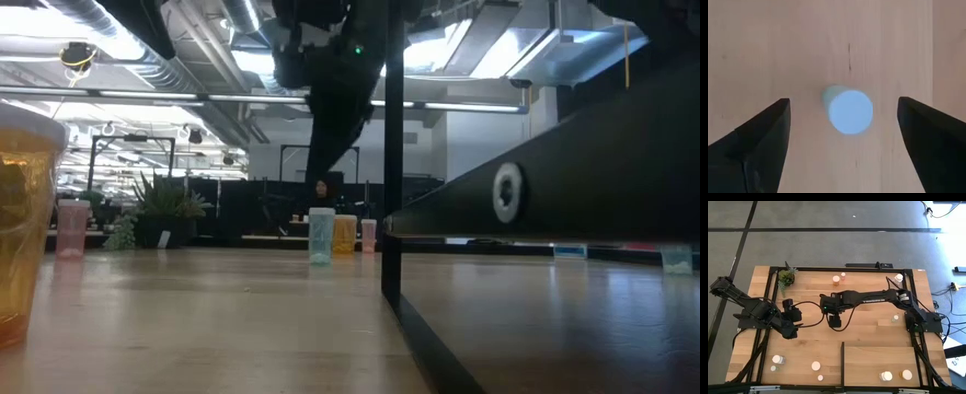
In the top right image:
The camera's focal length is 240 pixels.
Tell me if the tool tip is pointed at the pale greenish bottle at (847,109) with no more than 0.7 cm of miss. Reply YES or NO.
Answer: NO.
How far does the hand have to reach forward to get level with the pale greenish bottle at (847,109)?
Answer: About 3.1 cm.
